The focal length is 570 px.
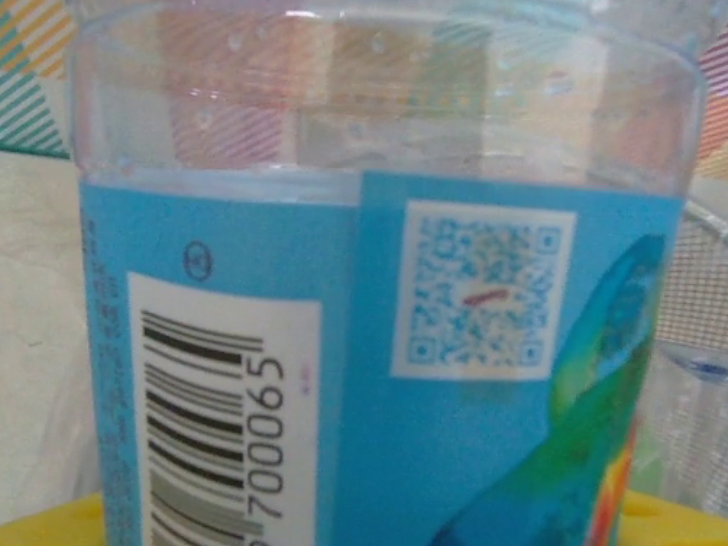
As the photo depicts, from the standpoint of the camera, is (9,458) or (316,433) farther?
(9,458)

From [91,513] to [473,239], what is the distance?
65 millimetres

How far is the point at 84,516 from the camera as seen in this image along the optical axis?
0.075m

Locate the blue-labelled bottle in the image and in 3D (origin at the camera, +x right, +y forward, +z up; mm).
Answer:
(394, 383), at (3, 49, -10)

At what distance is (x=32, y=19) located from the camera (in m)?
0.361

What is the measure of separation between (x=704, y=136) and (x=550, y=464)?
492 millimetres

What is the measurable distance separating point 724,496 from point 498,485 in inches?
8.95

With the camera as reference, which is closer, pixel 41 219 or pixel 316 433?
pixel 316 433

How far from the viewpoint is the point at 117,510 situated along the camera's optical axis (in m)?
0.061

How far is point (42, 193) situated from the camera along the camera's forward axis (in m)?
0.450

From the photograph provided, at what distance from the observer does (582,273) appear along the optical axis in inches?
2.01

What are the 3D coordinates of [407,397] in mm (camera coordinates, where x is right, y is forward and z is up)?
(4, 49, -11)

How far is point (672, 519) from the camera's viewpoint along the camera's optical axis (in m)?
0.074

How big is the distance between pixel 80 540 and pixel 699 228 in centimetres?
21.7

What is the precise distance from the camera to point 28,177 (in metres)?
0.453

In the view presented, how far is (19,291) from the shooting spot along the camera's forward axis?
41.5 centimetres

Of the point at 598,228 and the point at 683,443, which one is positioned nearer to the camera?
the point at 598,228

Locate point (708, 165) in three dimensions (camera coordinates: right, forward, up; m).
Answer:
(0.293, 0.489, 0.091)
